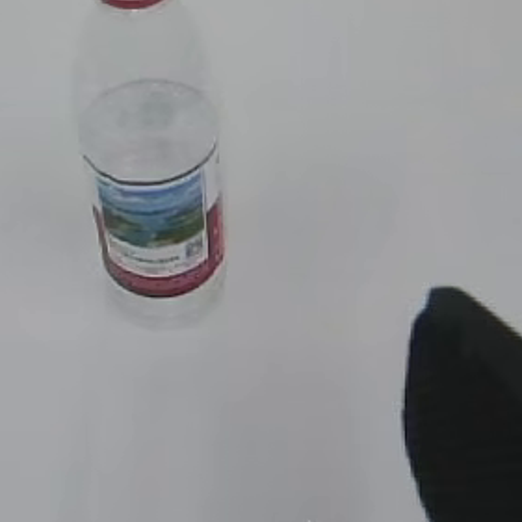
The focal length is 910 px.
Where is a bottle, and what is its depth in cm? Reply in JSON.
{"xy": [145, 112], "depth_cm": 37.0}
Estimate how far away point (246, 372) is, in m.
0.443
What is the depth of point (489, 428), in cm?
9.3
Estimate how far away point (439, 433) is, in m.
0.106
